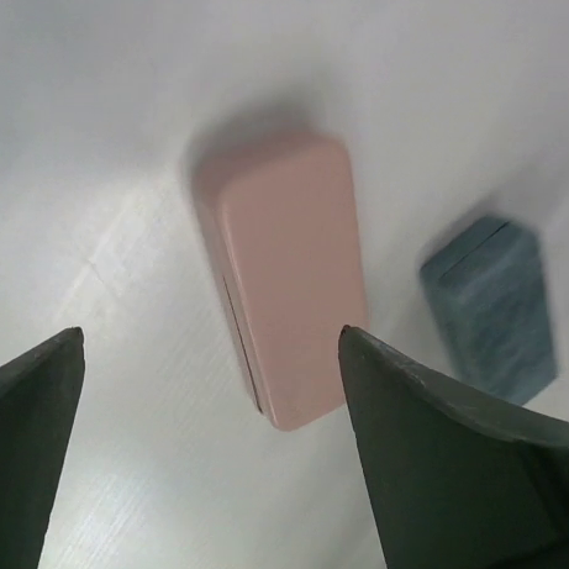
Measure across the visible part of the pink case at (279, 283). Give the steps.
Real size ≈ 7.1 cm
Edges: (224, 300), (359, 260)
Apparent size = √((359 - 224)² + (300 - 260)²) = 141 px
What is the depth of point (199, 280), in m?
0.249
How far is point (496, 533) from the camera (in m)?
0.069
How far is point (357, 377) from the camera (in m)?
0.133
